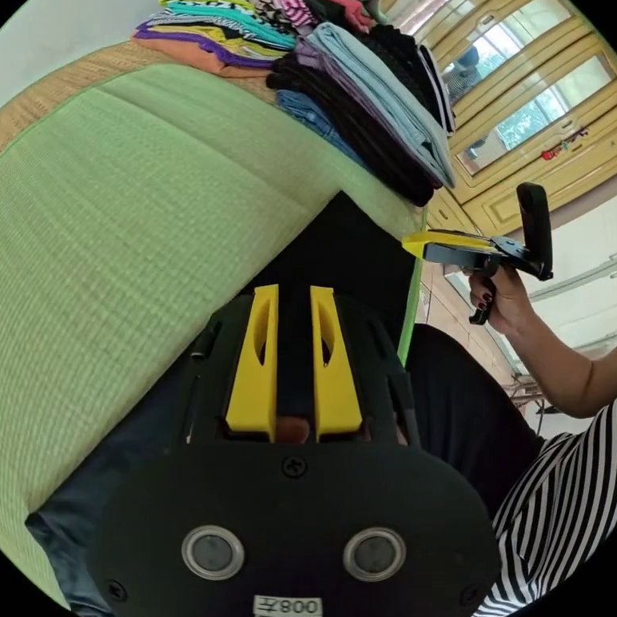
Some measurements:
What's the as-the-crow-flies distance from the spot at (149, 395) to the green woven mat at pixel (109, 227)?
A: 9.0 cm
B: 18.0 cm

B

Which is the far one, the spot at (264, 158) or the spot at (336, 137)?
A: the spot at (336, 137)
B: the spot at (264, 158)

A

Is the spot at (231, 161) or the spot at (442, 208) the nearer one?
A: the spot at (231, 161)
B: the spot at (442, 208)

A

Can you tell me which is farther away, the spot at (333, 280) or the spot at (149, 395)?
A: the spot at (149, 395)
B: the spot at (333, 280)

B

How distant is the spot at (442, 208) from the spot at (231, 161)?
A: 145.9 cm
B: 289.6 cm
C: 575.0 cm
D: 1141.6 cm

A

Does the spot at (371, 377) lie farther from the camera than the green woven mat at pixel (109, 227)?
A: Yes
B: No

B

How far is the spot at (333, 280) located from the spot at (336, 137)?
A: 31.6 cm
B: 46.6 cm

A

